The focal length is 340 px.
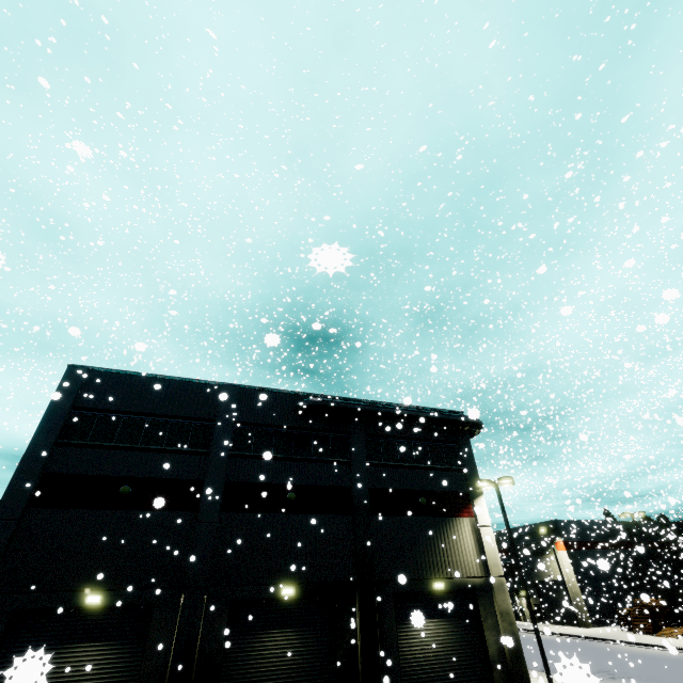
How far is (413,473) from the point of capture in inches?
845

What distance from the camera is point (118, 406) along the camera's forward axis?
18.3 meters

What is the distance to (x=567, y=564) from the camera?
42.2m

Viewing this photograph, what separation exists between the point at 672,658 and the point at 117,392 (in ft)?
136

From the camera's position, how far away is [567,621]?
136 feet

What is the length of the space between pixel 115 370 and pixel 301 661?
55.7ft

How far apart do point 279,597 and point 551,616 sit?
4670 cm

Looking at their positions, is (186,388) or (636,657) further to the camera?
(636,657)

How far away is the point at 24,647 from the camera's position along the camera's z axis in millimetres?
12852

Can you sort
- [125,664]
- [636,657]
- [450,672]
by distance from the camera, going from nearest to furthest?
[125,664]
[450,672]
[636,657]

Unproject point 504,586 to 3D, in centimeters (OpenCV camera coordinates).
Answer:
(911, 1371, 1911)

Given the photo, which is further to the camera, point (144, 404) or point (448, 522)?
point (448, 522)

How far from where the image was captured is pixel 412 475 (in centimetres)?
2134

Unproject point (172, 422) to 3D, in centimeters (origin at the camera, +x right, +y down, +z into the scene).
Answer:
(-929, 442, 1875)

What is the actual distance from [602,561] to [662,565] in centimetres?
6271

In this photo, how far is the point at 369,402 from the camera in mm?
23359

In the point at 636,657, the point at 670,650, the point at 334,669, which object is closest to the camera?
the point at 670,650

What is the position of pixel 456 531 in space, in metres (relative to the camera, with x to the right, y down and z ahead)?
(6.79, 11.27, 20.20)

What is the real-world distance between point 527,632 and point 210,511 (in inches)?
1685

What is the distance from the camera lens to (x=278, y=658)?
48.9 ft

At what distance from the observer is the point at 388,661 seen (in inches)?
482

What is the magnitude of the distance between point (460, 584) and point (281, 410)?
13.8 metres

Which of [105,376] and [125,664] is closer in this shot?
[125,664]
